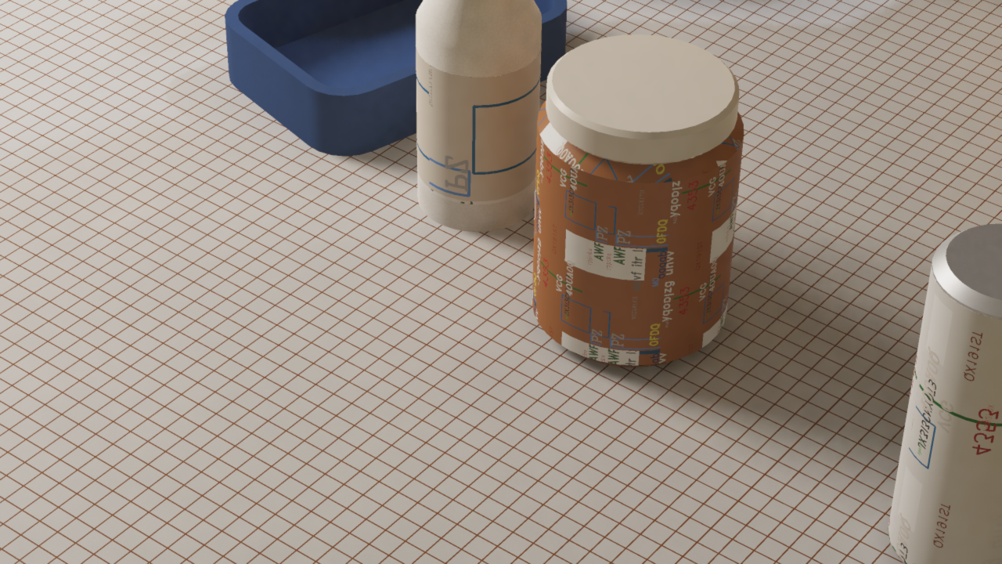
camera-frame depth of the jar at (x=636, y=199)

About 858 mm.

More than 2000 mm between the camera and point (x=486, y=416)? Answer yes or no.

No.

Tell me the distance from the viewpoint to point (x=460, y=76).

About 942 mm.

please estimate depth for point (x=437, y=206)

About 990 mm.

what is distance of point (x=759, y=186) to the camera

About 1022 mm.

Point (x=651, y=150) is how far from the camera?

About 848 mm.

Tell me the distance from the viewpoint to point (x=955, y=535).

About 797 mm.

